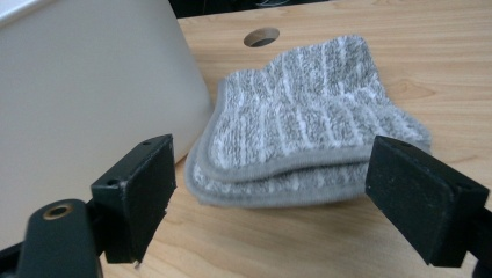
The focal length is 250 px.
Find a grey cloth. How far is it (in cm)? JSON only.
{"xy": [281, 153], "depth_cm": 13.9}
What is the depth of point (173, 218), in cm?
19.5
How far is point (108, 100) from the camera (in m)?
0.164
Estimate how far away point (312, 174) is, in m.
0.138
